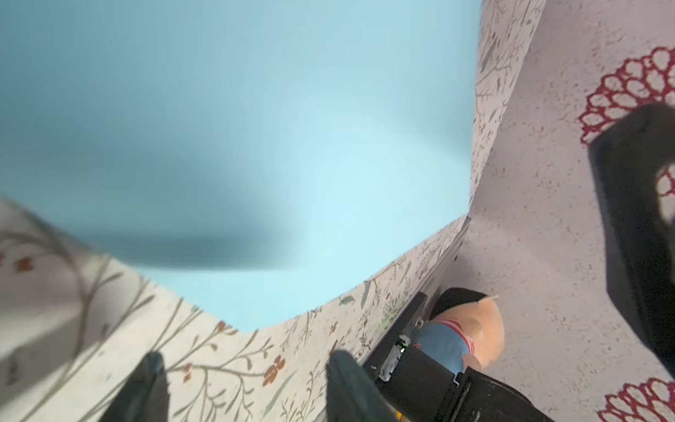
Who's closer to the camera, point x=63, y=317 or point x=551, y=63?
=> Point x=63, y=317
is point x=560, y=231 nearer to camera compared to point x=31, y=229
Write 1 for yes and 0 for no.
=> 0
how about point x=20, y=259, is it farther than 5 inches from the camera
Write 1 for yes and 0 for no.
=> 0
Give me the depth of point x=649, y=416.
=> 26.4 inches
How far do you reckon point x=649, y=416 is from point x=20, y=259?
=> 31.8 inches
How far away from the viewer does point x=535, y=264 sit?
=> 26.4 inches
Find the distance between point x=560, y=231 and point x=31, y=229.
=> 26.9 inches
